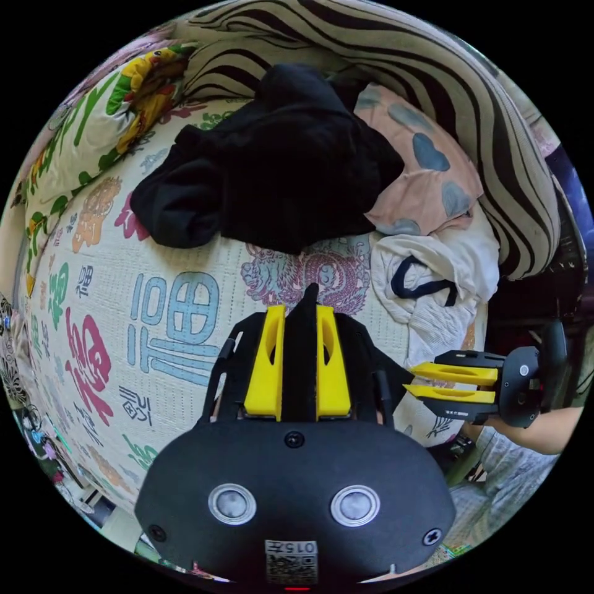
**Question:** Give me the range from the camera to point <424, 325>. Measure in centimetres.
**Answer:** 22.9 centimetres from the camera.

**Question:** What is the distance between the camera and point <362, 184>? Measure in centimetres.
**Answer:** About 16.0 centimetres.

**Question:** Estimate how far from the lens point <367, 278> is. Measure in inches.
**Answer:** Somewhere near 9.3 inches.

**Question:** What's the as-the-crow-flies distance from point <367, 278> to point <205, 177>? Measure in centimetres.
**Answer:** My estimate is 26.1 centimetres.

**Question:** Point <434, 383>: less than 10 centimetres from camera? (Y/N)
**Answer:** N

